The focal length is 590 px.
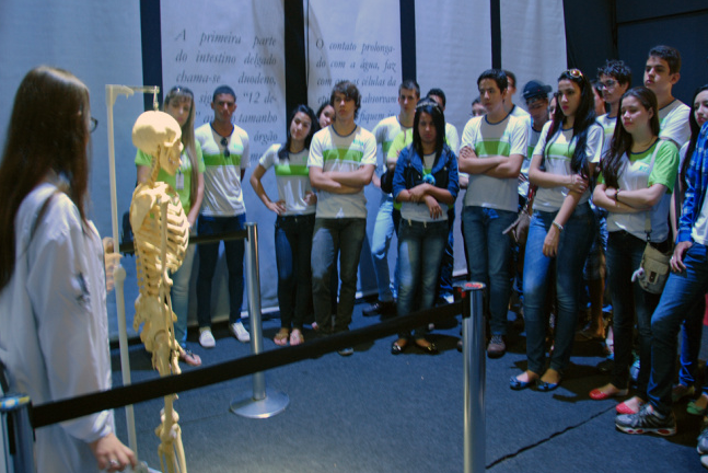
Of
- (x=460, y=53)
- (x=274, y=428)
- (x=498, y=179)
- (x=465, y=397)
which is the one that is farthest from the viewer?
(x=460, y=53)

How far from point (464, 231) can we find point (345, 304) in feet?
3.05

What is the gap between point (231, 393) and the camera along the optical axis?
329cm

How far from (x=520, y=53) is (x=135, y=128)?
17.4ft

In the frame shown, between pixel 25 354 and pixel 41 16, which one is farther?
pixel 41 16

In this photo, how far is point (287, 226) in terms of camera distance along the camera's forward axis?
413 centimetres

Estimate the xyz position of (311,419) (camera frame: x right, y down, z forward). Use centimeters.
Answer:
(-21, 92, 297)

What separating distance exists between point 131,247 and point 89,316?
114 centimetres

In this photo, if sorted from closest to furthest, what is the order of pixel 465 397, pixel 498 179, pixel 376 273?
pixel 465 397 < pixel 498 179 < pixel 376 273

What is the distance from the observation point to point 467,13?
19.0 ft

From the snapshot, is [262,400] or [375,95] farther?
[375,95]

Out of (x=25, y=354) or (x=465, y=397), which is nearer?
(x=25, y=354)

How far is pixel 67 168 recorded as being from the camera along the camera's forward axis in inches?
57.3

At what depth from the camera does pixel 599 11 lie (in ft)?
23.4

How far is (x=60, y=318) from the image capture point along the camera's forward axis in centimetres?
136

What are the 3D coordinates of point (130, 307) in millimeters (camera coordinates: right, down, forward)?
(-1547, 489, 4084)

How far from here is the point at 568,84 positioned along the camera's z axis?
3.11 meters

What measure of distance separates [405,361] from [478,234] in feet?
3.04

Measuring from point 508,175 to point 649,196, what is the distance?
3.15 feet

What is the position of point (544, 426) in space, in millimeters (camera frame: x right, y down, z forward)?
(923, 920, 2857)

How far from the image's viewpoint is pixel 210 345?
4.03m

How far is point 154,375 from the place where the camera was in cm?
354

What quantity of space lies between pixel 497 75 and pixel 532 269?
1211 millimetres
